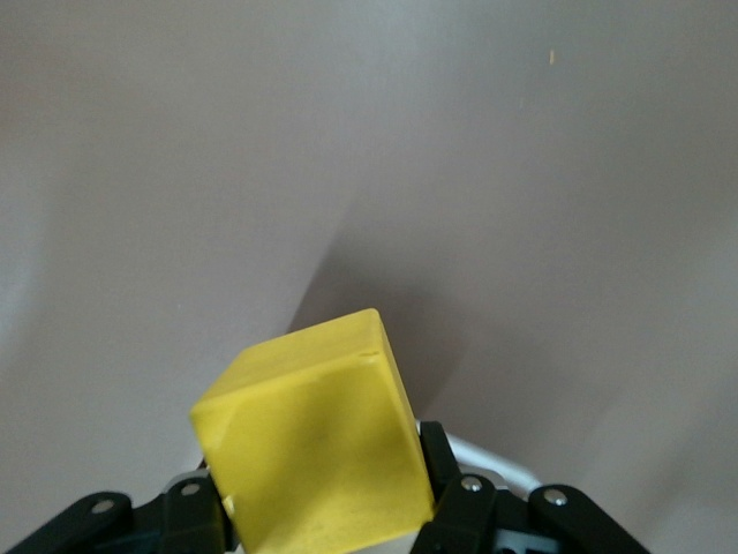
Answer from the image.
Query: Need the closer of the point at <610, 447> and the yellow block at pixel <313, 450> to the camera.
Result: The yellow block at pixel <313, 450>
Query: distance from the point at <35, 178> to the point at <610, 447>, in centimetres?
Result: Approx. 65.8 cm
Query: Estimate how far from the lens the point at <69, 313> is. (in centimetres)
Result: Approx. 45.2 cm
Query: Estimate the distance between the camera and the point at <569, 103>. (in centimetres)
Result: Approx. 40.6 cm
